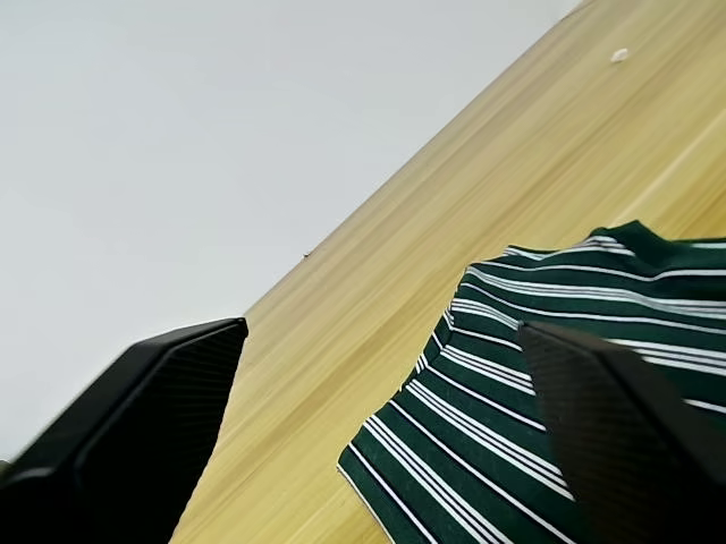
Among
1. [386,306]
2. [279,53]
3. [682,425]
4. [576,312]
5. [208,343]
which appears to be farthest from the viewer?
[279,53]

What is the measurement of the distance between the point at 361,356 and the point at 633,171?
0.276 m

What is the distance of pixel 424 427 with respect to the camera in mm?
221

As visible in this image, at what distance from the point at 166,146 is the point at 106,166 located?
107mm

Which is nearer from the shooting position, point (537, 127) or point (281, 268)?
point (537, 127)

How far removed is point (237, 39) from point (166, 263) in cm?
43.3

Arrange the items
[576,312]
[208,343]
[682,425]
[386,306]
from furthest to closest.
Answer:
[386,306] → [576,312] → [208,343] → [682,425]

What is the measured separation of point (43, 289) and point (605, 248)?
86.3cm

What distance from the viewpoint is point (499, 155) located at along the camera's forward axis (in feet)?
1.550

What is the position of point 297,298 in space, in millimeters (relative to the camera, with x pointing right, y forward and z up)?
(-120, 583, -9)

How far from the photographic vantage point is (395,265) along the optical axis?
1.412ft

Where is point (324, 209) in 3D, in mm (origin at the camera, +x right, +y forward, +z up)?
(-94, 745, 184)

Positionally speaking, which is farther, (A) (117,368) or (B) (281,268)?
(B) (281,268)

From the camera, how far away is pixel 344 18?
25.15 inches

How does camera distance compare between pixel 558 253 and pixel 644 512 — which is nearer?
pixel 644 512

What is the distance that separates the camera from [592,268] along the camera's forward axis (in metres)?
0.225

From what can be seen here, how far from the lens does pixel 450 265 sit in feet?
1.136

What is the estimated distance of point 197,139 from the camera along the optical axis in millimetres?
636

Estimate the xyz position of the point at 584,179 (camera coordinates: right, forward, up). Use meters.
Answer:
(0.195, 0.310, 0.103)

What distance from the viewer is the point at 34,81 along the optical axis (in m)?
0.543

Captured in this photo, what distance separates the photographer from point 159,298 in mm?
701

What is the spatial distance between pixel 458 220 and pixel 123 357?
39.4 centimetres

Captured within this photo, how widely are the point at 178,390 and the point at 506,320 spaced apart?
0.221 metres
